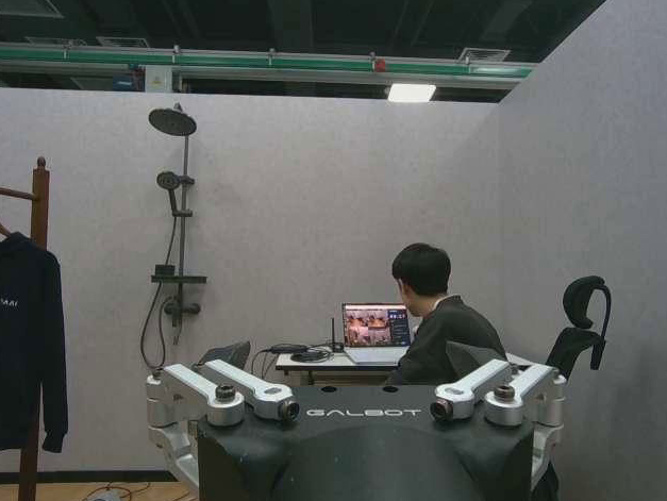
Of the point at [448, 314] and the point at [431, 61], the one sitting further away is the point at [431, 61].
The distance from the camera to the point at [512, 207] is 2.16 m.
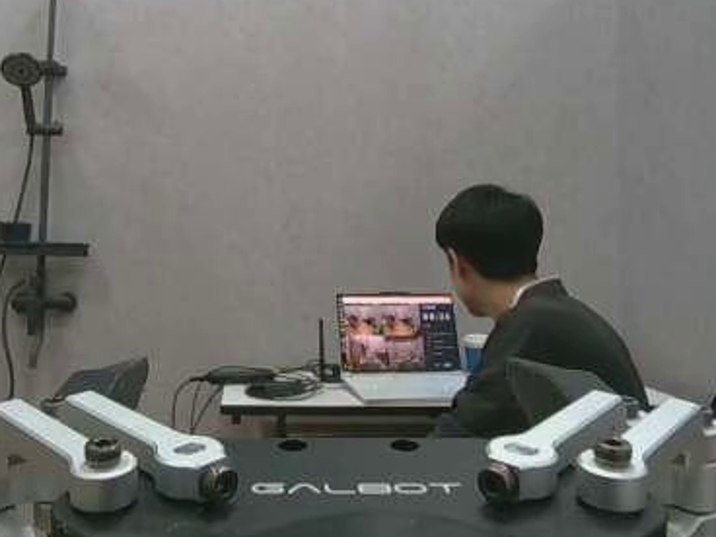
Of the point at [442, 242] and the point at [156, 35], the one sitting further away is the point at [156, 35].
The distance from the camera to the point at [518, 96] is 2.32 m.
